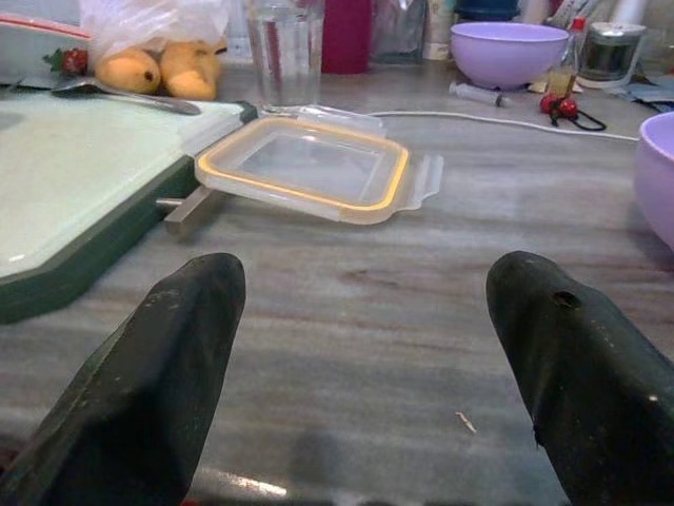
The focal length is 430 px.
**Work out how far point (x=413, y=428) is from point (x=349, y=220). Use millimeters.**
~131mm

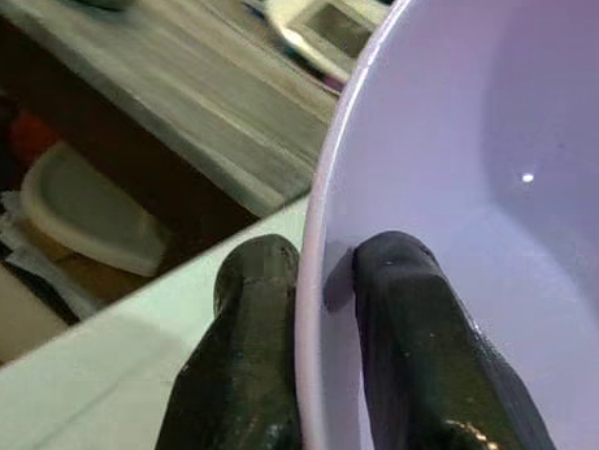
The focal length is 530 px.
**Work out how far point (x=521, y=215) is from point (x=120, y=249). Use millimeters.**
~803mm

